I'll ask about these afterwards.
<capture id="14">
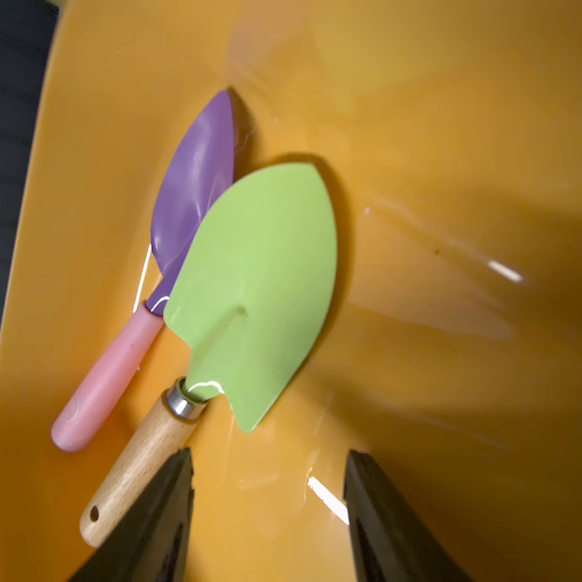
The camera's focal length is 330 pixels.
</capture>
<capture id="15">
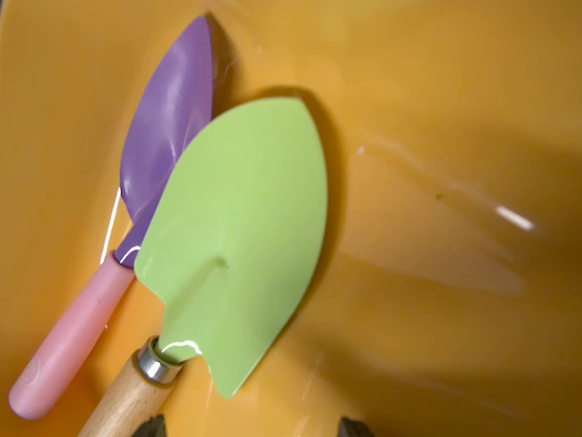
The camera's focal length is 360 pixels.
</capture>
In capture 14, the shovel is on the left.
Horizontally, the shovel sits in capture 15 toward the left.
